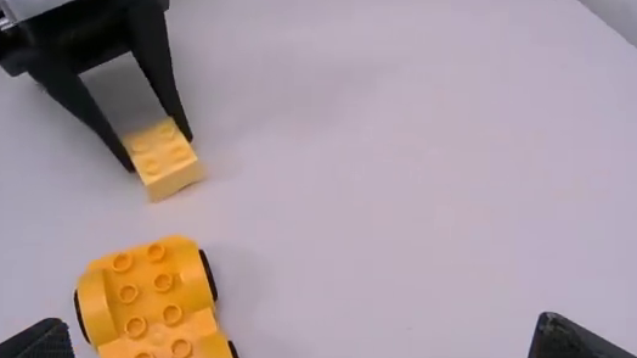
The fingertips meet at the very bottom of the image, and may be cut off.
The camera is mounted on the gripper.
> Is the pale yellow two-by-two-stud block rightward of where the gripper currently is?
(A) Yes (B) No
(B) No
> Looking down the gripper's axis, how far ahead of the tips is the pale yellow two-by-two-stud block?
(A) 0.25 m (B) 0.17 m (C) 0.36 m
(B) 0.17 m
